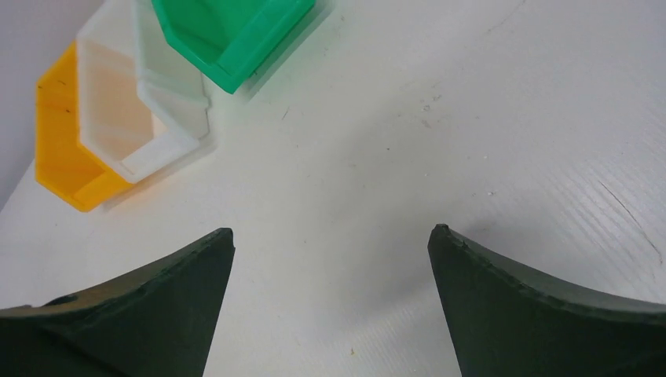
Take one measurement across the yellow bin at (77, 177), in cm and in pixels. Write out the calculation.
Physical size ≈ 18.4 cm
Edge pixels: (42, 77), (94, 208)
Apparent size = sqrt((94 - 42)^2 + (208 - 77)^2) = 141 px
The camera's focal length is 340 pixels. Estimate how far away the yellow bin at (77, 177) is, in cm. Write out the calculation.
Distance from the camera = focal length * physical size / apparent size = 340 * 18.4 / 141 = 44.4 cm
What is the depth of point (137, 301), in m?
0.076
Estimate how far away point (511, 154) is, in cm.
21.2
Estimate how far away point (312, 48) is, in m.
0.307
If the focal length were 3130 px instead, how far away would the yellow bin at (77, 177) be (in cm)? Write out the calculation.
Distance from the camera = focal length * physical size / apparent size = 3130 * 18.4 / 141 = 408.5 cm
